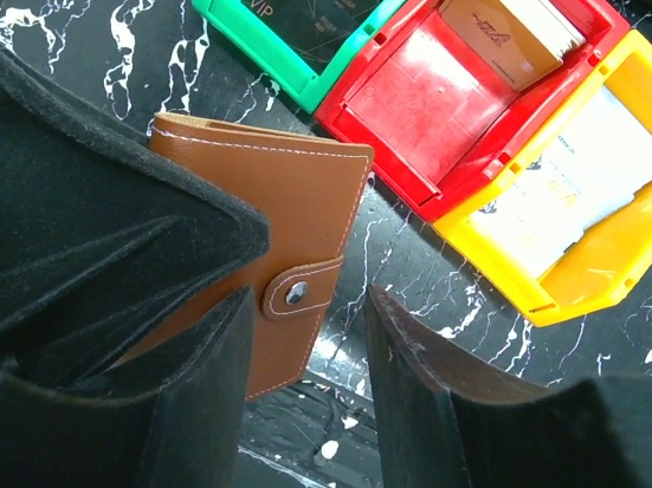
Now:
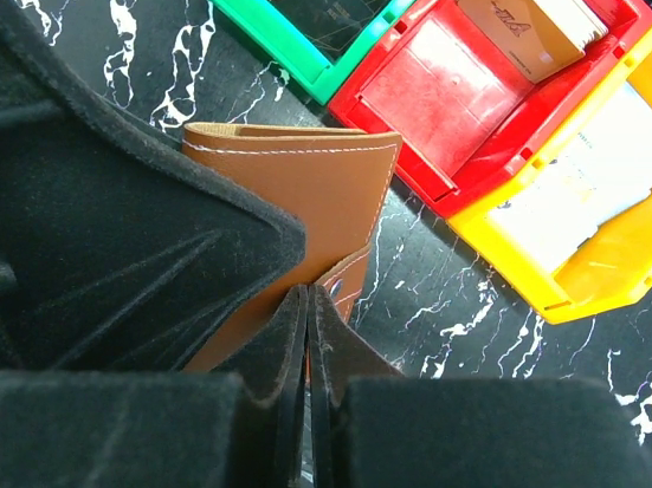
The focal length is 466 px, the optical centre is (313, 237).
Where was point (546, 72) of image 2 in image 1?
[528, 81]
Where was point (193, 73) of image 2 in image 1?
[188, 85]
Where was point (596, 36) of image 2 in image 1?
[574, 45]
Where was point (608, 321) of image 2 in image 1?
[597, 326]
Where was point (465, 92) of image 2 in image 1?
[450, 101]
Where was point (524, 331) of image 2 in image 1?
[513, 335]
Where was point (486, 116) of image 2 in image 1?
[472, 123]
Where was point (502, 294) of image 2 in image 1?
[490, 298]
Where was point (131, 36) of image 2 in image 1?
[130, 50]
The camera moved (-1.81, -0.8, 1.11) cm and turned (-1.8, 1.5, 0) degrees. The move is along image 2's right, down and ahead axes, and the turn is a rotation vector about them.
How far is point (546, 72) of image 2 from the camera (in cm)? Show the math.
In image 1: (528, 81)
Lens distortion: small
Without the rotation = (528, 81) rotated by (1.8, -1.5, 0) degrees = (516, 66)
Shift in x = 516 - 546 = -30 px
Pixels from centre = 516 - 313 = 203 px
Depth = (focal length * move right - pixels from centre * move ahead) / shift = (466 * (-1.81) - 203 * 1.11) / (-30) = (-843.46 - 225.33) / (-30) = -1068.79 / (-30) = 35.6 cm
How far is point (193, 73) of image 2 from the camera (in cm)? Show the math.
In image 1: (188, 85)
Lens distortion: small
Without the rotation = (188, 85) rotated by (1.8, -1.5, 0) degrees = (173, 67)
Shift in x = 173 - 193 = -20 px
Pixels from centre = 173 - 313 = -140 px
Depth = (focal length * move right - pixels from centre * move ahead) / shift = (466 * (-1.81) - (-140) * 1.11) / (-20) = (-843.46 - (-155.4)) / (-20) = -688.06 / (-20) = 34.4 cm
